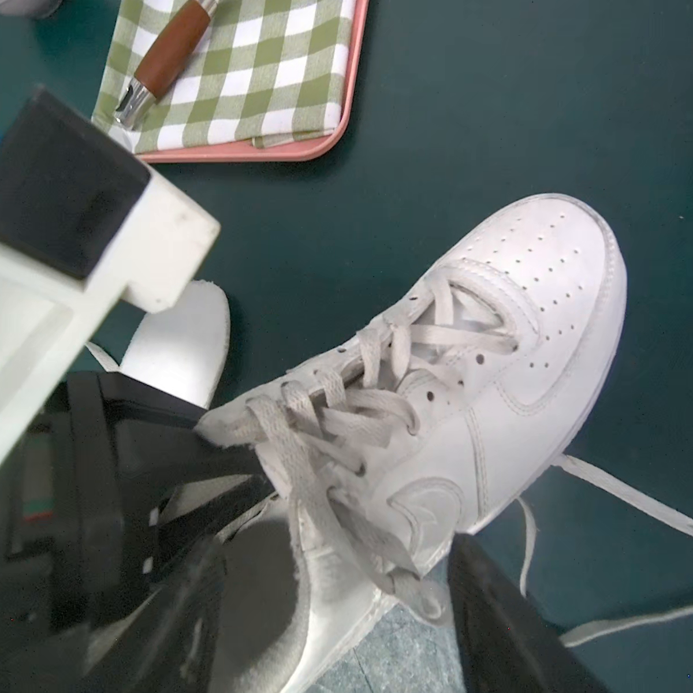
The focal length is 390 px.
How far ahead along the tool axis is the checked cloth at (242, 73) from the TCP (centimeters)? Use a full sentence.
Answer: For the fingertips to be even with the checked cloth at (242, 73), the arm must advance 31.9 cm.
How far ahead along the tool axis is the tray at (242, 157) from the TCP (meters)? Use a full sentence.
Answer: In the pointing direction, the distance still to close between the jaws and the tray at (242, 157) is 0.260 m.
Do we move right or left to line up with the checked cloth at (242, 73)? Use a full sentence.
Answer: Horizontally, the checked cloth at (242, 73) is offset from the gripper to the left.
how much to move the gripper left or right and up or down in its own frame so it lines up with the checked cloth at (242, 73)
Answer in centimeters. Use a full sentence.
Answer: The in-plane displacement from the gripper axis to the checked cloth at (242, 73) amounts to 6.9 cm to the left and 13.0 cm up.
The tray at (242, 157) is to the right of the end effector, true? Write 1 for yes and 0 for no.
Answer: 0
